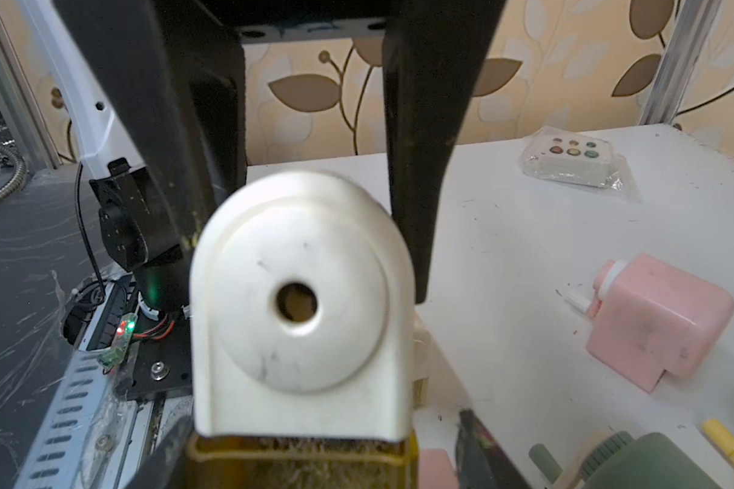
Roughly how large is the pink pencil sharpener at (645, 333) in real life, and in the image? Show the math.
True size ≈ 8.6 cm
Edge pixels: (624, 376), (678, 268)
Size in the image = sqrt((678 - 624)^2 + (376 - 268)^2) = 121 px
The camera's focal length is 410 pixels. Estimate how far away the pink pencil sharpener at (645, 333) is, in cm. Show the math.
Depth = focal length * true size / size in the image = 410 * 8.6 / 121 = 29.1 cm
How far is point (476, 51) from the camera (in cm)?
8.8
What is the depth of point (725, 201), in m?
0.50
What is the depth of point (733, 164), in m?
0.57
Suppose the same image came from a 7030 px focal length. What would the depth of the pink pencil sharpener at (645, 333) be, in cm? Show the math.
Depth = focal length * true size / size in the image = 7030 * 8.6 / 121 = 499.7 cm
